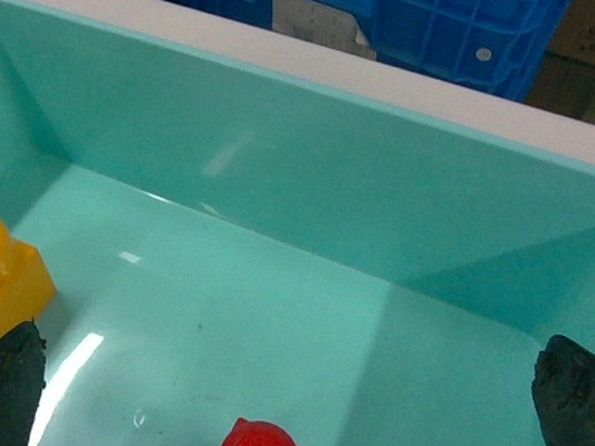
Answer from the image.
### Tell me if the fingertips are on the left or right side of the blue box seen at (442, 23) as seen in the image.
left

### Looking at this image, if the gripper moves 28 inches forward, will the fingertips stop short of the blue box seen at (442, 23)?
no

